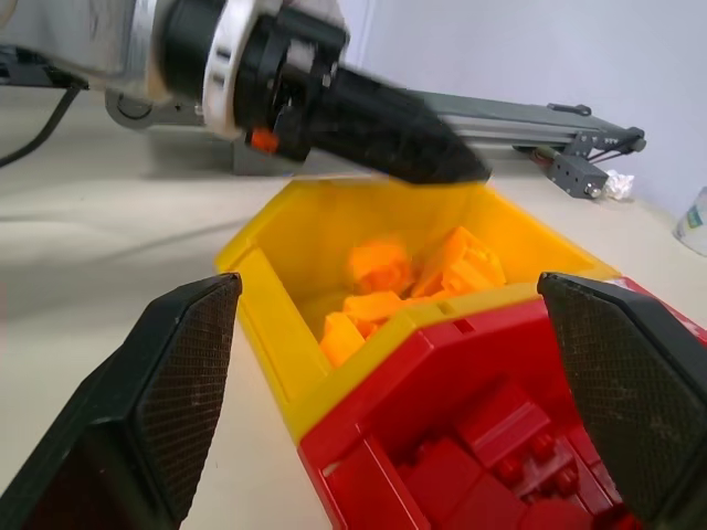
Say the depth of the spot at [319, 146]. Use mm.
Around 186 millimetres.
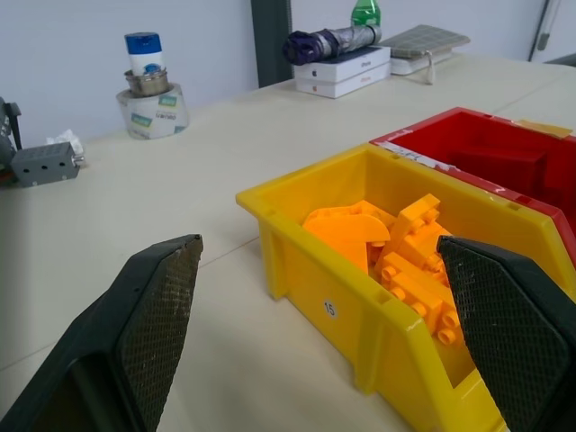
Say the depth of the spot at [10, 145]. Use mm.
Around 438 millimetres.
